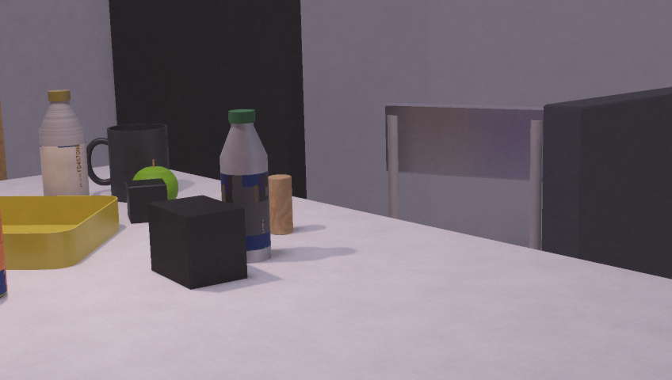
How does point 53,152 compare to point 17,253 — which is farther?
point 53,152

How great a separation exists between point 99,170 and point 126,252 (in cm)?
62.3

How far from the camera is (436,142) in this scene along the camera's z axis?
2.619m

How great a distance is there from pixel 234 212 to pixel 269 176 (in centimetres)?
22.1

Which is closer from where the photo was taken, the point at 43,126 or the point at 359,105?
the point at 43,126

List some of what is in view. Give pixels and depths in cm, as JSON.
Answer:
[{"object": "mug", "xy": [130, 153], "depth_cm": 152.9}]

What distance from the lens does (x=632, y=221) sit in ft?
7.510

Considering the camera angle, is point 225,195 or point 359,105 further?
point 359,105

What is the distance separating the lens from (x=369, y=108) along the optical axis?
4.815 m

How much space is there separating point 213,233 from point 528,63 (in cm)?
353.0

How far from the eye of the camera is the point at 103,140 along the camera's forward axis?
1559 millimetres

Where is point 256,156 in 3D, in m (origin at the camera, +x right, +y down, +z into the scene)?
(-0.090, -0.038, 1.163)

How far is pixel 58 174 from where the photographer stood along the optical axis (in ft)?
4.583

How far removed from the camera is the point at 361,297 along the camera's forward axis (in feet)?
3.409

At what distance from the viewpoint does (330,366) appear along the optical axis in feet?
2.785

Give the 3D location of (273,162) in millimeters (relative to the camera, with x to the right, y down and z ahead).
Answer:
(-151, -66, 2480)

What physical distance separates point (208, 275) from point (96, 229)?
0.242 metres

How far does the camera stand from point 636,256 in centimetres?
231.7
